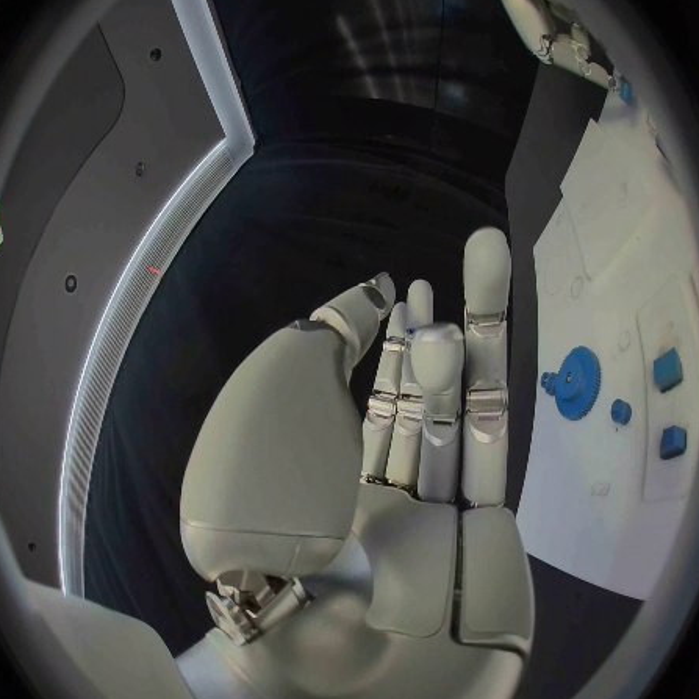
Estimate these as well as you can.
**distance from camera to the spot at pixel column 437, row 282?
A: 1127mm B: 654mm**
B

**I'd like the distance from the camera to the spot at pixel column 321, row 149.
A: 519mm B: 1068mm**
B

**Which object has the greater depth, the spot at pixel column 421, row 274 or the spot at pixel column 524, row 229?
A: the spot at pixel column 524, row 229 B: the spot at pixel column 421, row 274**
B

